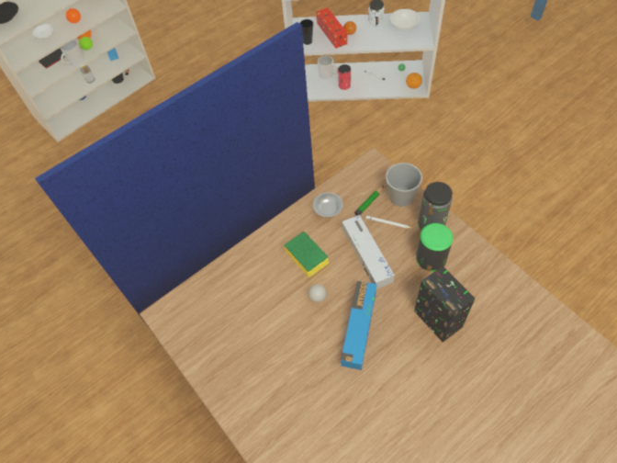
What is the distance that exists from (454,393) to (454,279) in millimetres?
249

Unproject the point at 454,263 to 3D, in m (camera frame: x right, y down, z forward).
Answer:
(0.355, 0.077, 1.394)

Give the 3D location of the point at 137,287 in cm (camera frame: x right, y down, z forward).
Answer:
(-55.4, 18.0, 182.7)

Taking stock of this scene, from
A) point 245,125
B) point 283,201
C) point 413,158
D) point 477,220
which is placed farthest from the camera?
point 413,158

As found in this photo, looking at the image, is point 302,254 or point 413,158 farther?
point 413,158

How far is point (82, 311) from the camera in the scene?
7.866 feet

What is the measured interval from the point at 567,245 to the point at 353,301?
1501 millimetres

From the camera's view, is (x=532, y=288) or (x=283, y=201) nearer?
(x=532, y=288)

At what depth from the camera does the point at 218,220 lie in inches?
74.07

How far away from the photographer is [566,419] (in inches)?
46.72

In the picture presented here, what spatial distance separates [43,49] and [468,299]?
2330 mm

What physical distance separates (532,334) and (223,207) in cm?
101.3

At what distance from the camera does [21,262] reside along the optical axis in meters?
2.548

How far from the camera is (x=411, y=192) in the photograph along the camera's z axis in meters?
1.421

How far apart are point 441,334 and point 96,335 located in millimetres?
1597

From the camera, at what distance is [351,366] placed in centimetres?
125.5

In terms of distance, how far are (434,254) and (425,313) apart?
5.40 inches

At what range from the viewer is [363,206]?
4.848ft

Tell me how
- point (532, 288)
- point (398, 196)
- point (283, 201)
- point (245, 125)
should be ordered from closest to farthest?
point (532, 288)
point (398, 196)
point (245, 125)
point (283, 201)

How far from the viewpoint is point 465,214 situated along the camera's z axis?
2.544m

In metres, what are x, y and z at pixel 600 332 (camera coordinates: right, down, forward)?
(1.131, 0.389, 2.224)

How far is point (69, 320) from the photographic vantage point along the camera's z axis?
7.810 feet

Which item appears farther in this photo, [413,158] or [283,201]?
[413,158]
